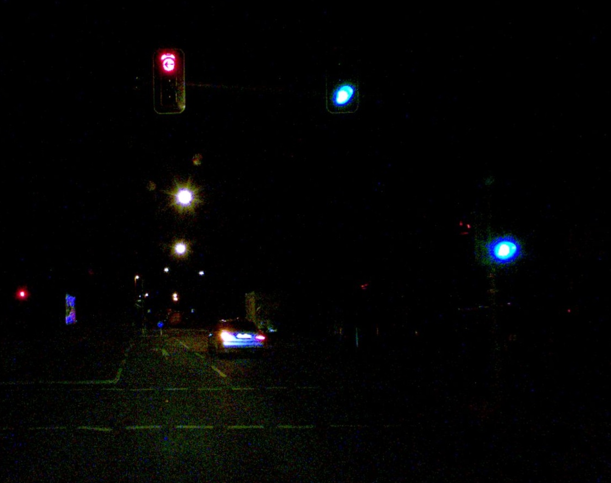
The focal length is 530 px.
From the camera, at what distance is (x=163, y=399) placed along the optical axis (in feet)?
30.0

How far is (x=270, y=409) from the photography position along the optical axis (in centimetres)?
856

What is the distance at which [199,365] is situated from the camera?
52.5ft

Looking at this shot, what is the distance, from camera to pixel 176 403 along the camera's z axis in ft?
29.0

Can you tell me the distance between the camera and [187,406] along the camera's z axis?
8614 mm

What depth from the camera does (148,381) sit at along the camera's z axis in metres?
12.0

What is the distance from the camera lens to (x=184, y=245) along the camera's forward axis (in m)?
48.0

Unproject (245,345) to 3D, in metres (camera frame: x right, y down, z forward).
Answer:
(-2.09, 3.58, 18.65)

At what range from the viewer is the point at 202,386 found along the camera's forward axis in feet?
37.1

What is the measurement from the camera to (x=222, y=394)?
10156 millimetres

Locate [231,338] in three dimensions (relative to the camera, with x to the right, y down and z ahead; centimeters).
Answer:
(-260, 336, 1871)
